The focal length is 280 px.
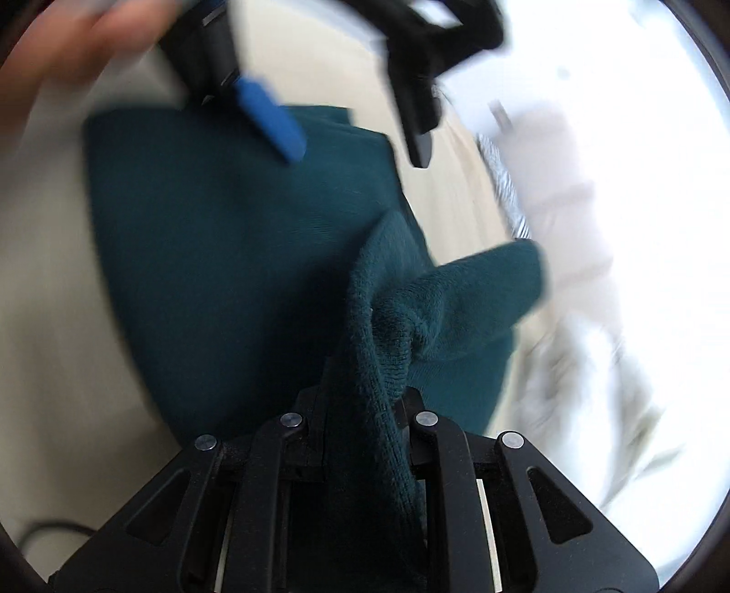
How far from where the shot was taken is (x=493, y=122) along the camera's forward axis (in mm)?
1393

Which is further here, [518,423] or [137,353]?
[518,423]

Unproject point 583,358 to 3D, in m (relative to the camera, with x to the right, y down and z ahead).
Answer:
(0.469, 0.132, 0.435)

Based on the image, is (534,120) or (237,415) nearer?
(237,415)

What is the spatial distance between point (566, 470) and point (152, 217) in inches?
23.51

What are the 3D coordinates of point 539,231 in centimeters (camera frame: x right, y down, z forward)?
(98.7, -34.3, 127.1)

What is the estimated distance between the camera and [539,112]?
1131 millimetres

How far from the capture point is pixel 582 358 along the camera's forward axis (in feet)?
1.43

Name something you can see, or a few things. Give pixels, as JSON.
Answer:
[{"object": "sweater", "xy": [219, 237]}]

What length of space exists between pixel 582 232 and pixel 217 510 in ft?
5.58

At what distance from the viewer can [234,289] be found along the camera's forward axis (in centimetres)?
10.9

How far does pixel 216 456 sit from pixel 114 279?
6.8cm

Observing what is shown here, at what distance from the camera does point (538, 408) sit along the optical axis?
401 millimetres

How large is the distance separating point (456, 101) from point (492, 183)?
865 mm

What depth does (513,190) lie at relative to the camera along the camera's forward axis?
4.298 ft

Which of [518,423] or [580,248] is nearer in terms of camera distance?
[518,423]

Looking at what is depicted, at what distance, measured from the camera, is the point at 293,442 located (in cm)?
7.2

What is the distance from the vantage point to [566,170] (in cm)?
112.3
